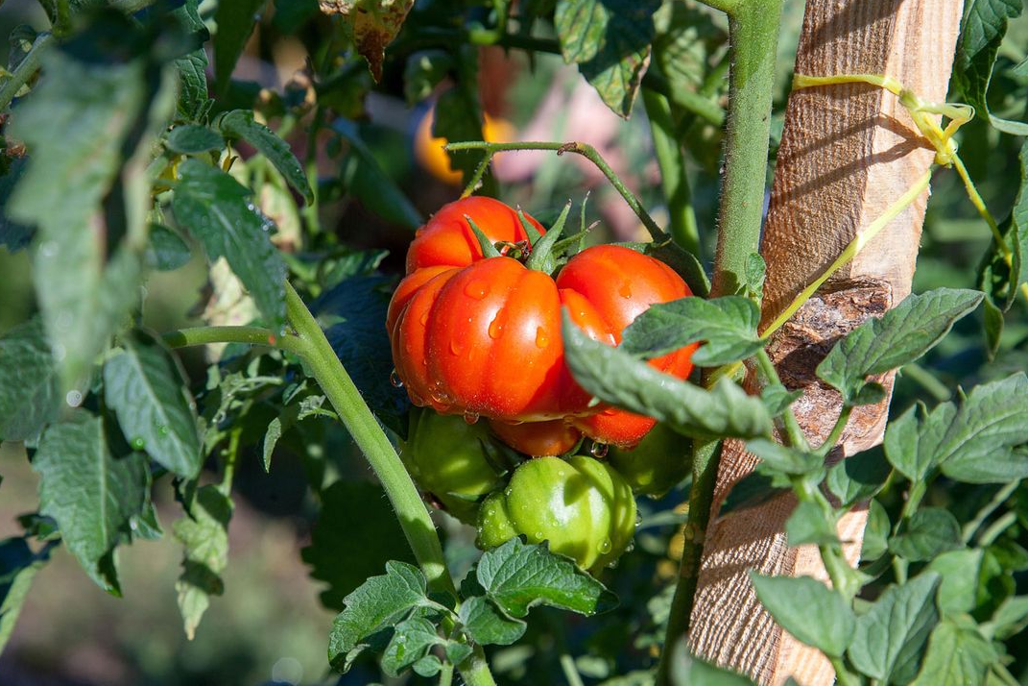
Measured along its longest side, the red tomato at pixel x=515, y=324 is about 9.7 centimetres.
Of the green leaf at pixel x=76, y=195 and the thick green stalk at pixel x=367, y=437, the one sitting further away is the thick green stalk.
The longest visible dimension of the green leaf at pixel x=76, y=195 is 7.7 centimetres.
